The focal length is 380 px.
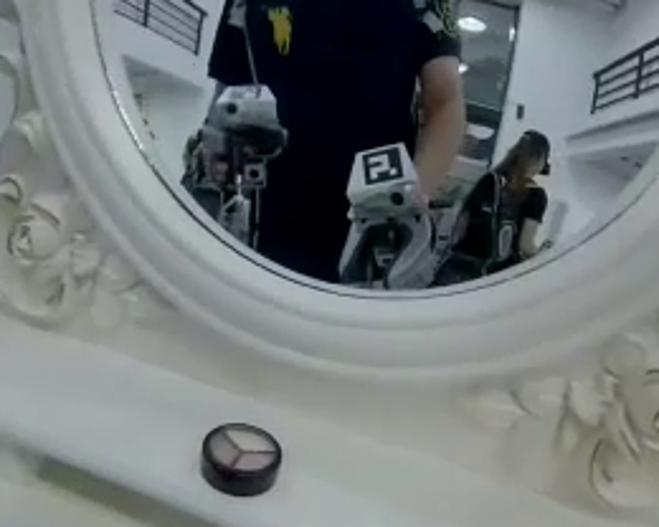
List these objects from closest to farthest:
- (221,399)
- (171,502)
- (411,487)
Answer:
1. (171,502)
2. (411,487)
3. (221,399)

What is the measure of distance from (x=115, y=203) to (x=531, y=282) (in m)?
0.287

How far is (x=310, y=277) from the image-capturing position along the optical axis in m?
0.297

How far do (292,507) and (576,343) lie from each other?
20.0 centimetres

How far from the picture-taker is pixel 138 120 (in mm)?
297

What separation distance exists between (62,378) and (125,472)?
123 millimetres

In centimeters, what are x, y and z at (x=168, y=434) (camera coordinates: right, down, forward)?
(-10.6, 11.3, 22.2)

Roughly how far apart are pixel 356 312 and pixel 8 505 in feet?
1.041

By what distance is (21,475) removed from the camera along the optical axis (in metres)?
0.216

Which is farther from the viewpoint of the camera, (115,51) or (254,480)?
(115,51)

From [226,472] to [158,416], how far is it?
0.273ft

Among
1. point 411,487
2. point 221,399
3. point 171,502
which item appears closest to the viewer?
point 171,502

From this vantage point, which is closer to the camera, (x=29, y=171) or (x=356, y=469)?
(x=356, y=469)

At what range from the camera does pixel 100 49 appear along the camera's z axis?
0.899ft

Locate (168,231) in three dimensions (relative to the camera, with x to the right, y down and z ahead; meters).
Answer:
(-0.111, -0.026, 0.260)

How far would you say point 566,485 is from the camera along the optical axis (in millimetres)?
255

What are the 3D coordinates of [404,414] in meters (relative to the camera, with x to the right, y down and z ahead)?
(0.058, 0.106, 0.270)

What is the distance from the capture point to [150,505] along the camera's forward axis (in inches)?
9.69

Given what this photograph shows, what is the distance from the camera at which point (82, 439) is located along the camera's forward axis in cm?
19.1

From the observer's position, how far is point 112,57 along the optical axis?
0.936 ft

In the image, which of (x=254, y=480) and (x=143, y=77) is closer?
(x=254, y=480)

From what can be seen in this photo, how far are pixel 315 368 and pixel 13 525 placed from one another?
10.61 inches

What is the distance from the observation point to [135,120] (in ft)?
0.965
